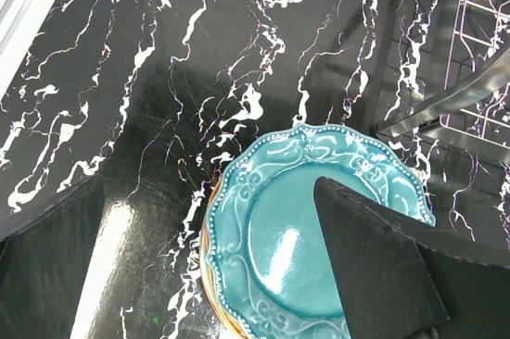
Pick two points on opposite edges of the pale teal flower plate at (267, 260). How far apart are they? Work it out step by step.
Actual span ≈ 20.0 cm
Opposite edges: (246, 336), (365, 136)
Span in pixels = √((365 - 246)² + (336 - 136)²) = 233 px
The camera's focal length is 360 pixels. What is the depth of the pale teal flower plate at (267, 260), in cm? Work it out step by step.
Distance = focal length × actual span / span in pixels = 360 × 20.0 / 233 = 30.9 cm
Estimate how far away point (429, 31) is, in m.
0.420
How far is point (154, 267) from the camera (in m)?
0.336
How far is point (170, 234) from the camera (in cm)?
34.4
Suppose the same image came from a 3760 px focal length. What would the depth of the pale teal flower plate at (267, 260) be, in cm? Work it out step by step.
Distance = focal length × actual span / span in pixels = 3760 × 20.0 / 233 = 322.7 cm
